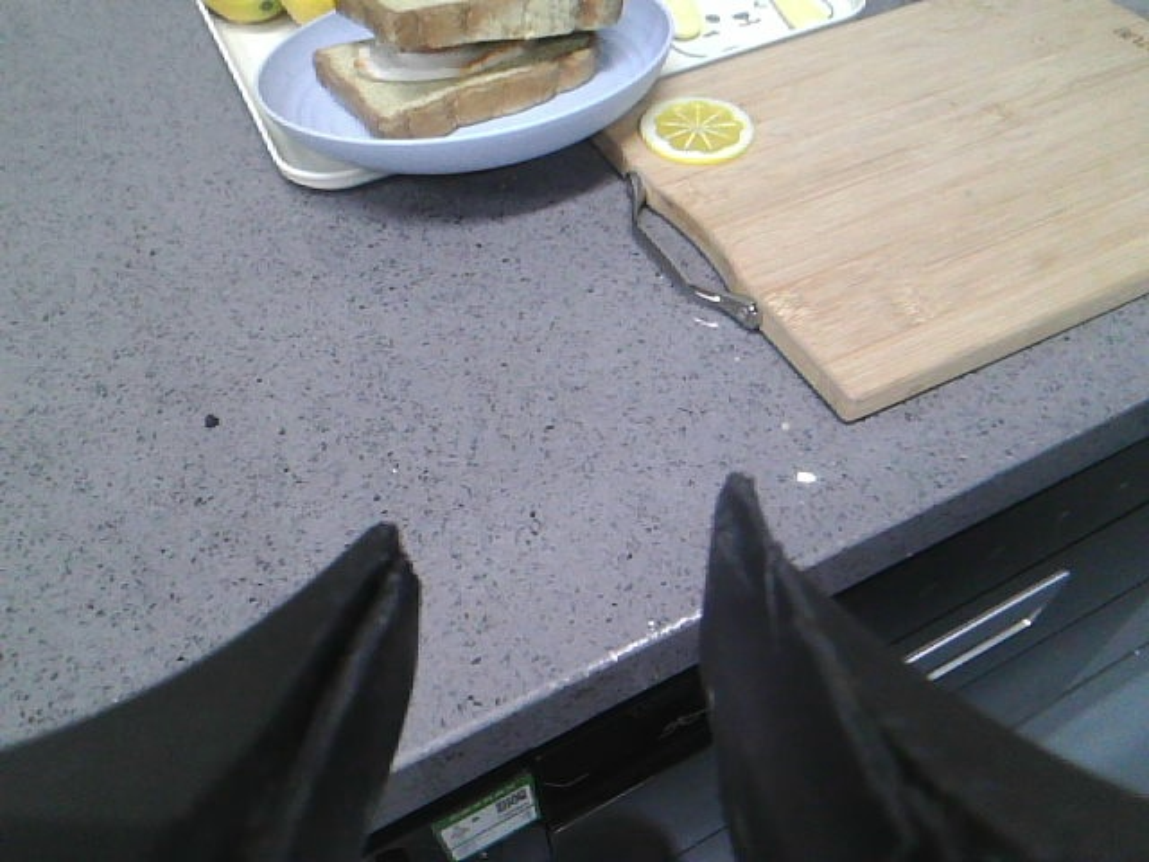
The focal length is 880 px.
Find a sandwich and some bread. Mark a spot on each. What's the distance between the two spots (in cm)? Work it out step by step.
Sandwich: pixel (449, 63), depth ~ 45.0 cm
Bread: pixel (397, 108), depth ~ 43.7 cm
Difference in the image plane ~ 3.6 cm
Depth difference = 45.0 - 43.7 = 1.3 cm
Straight-line distance = sqrt(difference in the image plane**2 + depth difference**2) = sqrt(3.6**2 + 1.3**2) = 3.8 cm
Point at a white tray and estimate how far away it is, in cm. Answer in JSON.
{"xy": [313, 169], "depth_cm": 46.3}
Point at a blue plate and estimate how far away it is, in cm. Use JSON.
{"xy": [632, 45], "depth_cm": 48.6}
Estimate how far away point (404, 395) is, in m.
0.371
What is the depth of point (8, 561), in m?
0.326
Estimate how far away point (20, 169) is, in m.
0.492
